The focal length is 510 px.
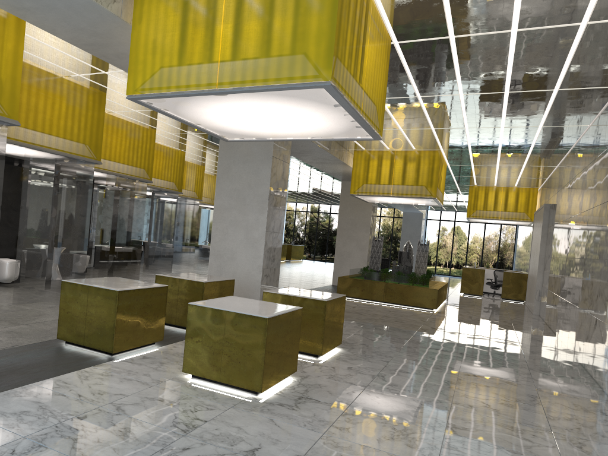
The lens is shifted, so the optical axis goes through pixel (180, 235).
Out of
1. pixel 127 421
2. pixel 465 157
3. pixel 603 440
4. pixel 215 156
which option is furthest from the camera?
pixel 215 156

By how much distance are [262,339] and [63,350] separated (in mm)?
3560

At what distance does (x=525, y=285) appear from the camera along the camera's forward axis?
2579 centimetres

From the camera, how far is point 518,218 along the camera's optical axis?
2621cm

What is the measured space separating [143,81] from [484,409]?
6.96 metres

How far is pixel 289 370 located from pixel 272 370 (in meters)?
0.81

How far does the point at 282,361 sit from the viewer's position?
25.1 feet

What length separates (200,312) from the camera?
24.6ft

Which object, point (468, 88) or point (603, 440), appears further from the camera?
point (468, 88)

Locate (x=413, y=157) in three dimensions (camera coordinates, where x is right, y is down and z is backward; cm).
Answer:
(869, -293, -1889)

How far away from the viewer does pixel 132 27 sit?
7.58 metres

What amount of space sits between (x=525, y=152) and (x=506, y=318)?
19.7 ft

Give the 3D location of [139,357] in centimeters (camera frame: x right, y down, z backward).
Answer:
(-71, 207, -866)

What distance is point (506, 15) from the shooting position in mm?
7637

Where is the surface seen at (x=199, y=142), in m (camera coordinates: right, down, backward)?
(0.79, -3.94, -21.36)

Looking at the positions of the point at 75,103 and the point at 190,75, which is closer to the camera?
the point at 190,75

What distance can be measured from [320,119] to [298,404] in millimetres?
4274

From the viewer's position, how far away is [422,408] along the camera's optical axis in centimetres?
725

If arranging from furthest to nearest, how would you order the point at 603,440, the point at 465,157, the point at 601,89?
the point at 465,157 > the point at 601,89 > the point at 603,440

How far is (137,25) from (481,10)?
5131mm

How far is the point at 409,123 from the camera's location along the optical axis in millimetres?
14861

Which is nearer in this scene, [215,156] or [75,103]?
[75,103]

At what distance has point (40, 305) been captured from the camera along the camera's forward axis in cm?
1268
